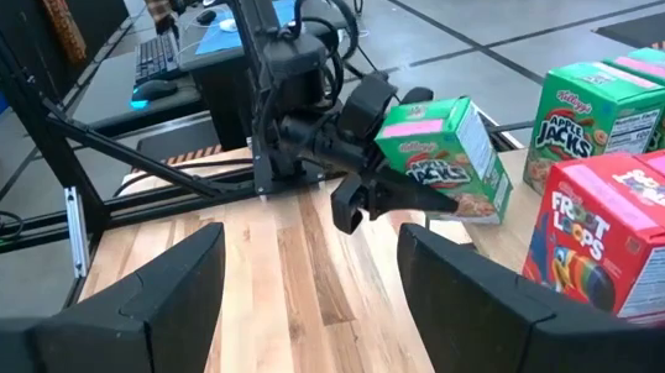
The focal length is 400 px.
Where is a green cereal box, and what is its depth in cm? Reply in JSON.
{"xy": [433, 138], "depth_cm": 33.8}
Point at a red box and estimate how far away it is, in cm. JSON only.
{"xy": [597, 256], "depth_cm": 21.3}
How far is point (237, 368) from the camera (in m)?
0.473
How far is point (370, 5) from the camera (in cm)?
463.6
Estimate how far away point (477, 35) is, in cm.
326.1
